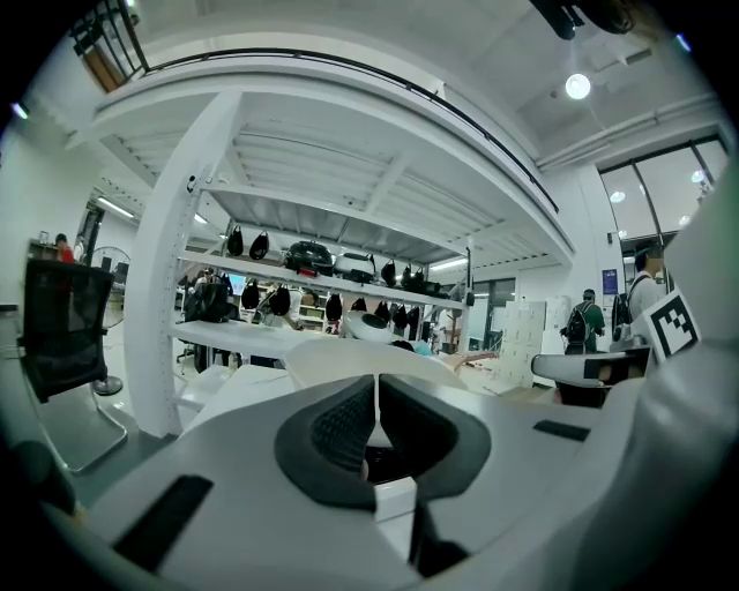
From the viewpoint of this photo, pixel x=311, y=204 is 0.900 metres away.
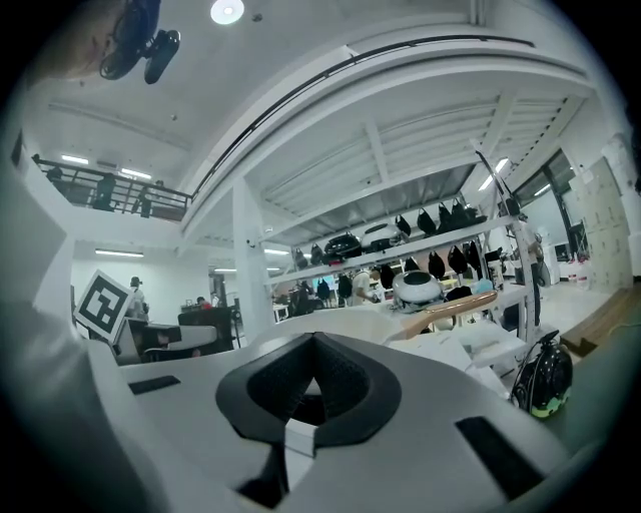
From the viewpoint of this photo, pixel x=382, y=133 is 1.489 metres away.
